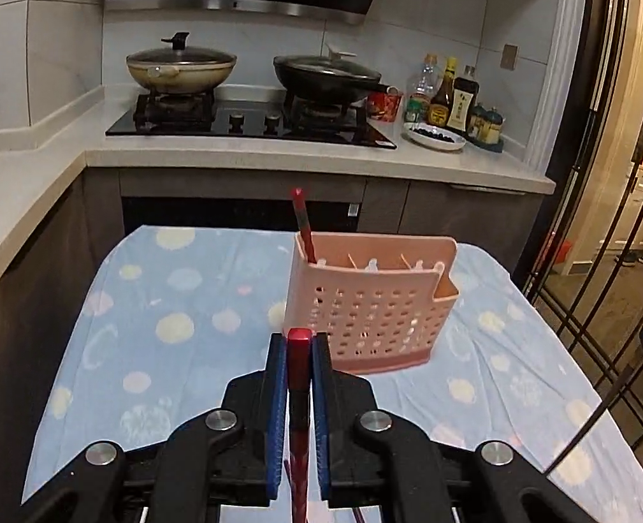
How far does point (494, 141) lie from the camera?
4.040 ft

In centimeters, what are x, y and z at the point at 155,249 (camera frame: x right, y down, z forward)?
(-24.9, -1.6, 55.2)

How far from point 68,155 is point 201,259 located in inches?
17.46

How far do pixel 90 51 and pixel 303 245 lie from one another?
114.4cm

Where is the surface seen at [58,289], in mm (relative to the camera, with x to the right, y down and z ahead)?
(-523, 62, 657)

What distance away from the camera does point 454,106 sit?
1.20 m

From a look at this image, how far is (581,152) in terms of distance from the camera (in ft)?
3.36

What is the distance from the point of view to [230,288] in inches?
20.38

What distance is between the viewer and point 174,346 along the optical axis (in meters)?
0.41

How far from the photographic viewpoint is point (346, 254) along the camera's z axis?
413 mm

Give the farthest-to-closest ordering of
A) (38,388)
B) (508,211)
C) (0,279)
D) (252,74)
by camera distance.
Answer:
(252,74) > (508,211) > (38,388) > (0,279)

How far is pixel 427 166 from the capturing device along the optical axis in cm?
94.6

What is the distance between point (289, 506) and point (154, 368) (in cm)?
20.1

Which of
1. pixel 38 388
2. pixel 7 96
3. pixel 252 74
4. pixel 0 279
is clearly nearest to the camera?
pixel 0 279

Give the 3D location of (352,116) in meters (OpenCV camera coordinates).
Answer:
(0.098, -0.447, 1.154)

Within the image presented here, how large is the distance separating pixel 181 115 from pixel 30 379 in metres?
0.77

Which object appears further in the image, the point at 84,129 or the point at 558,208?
the point at 558,208

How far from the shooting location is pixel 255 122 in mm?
1015

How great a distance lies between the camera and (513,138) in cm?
123.0

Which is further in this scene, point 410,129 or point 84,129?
point 410,129

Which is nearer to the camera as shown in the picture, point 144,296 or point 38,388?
point 144,296

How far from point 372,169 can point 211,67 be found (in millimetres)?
494

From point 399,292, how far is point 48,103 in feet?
3.05
